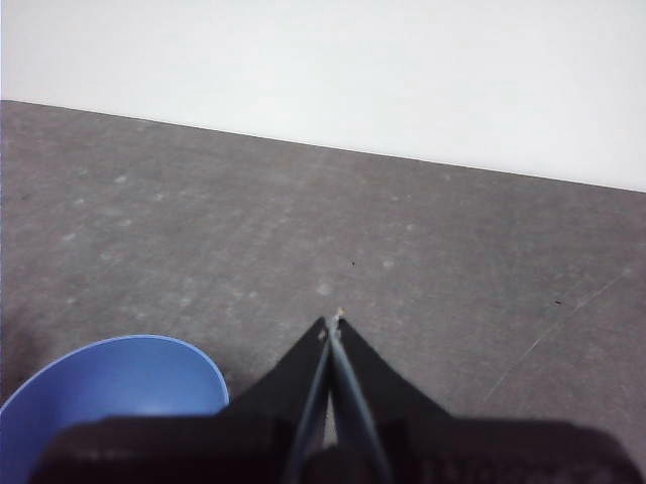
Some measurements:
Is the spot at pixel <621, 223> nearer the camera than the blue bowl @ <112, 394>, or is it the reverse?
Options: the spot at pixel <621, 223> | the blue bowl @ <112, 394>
the blue bowl @ <112, 394>

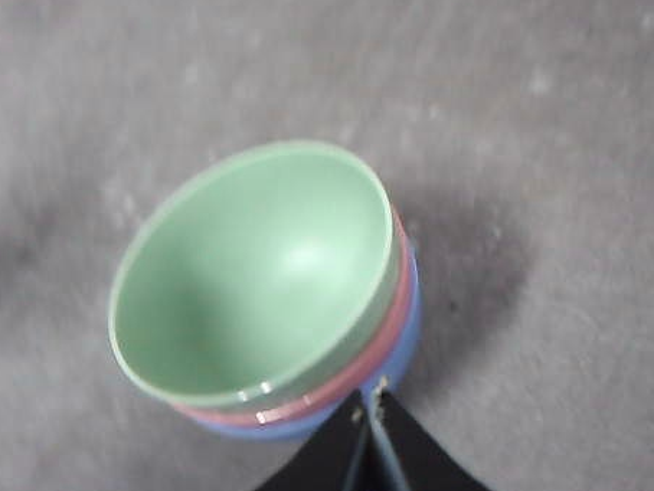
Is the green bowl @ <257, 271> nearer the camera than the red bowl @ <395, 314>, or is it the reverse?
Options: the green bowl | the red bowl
the red bowl

